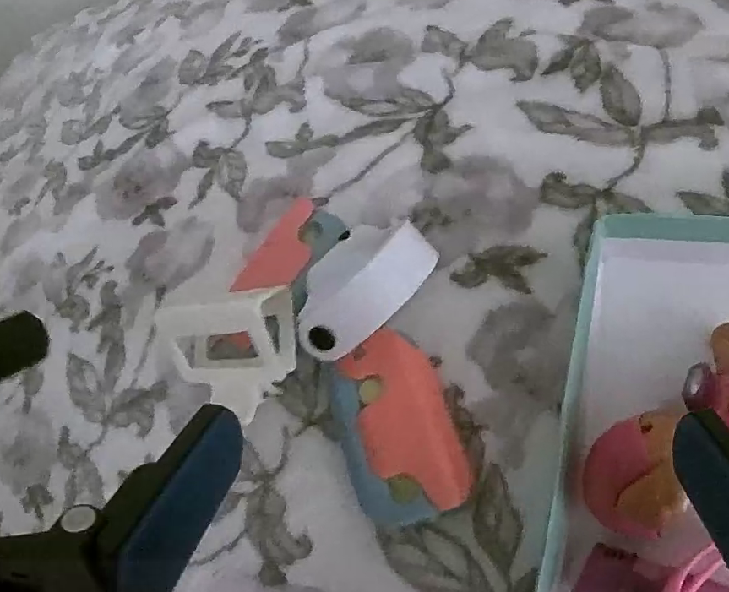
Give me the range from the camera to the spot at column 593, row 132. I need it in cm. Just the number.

20.8

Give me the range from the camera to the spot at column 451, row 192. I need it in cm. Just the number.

22.6

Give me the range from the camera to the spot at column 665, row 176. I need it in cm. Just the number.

18.8

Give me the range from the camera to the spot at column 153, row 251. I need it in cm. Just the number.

29.0

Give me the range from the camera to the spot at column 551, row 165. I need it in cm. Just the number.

21.2

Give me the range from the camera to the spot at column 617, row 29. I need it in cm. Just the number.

22.9

